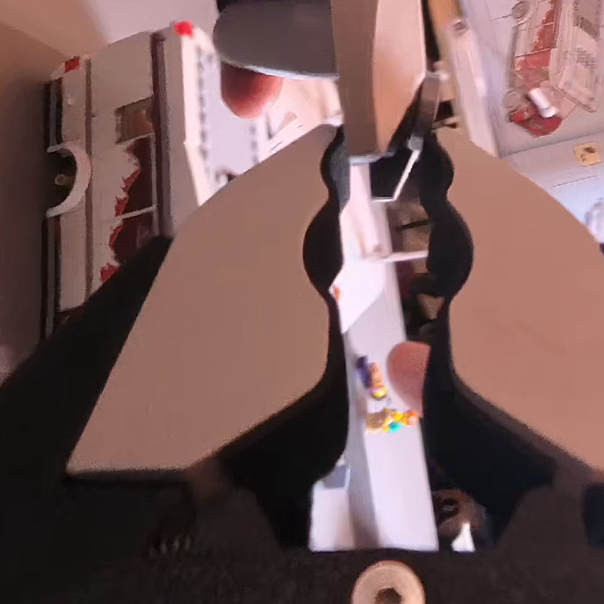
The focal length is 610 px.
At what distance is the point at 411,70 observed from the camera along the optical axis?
10.8 centimetres

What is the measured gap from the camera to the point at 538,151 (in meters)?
0.419

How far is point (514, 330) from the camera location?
3.08 inches

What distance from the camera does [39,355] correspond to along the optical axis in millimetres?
84

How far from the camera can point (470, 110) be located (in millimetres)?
422

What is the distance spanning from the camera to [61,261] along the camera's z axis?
0.267 metres
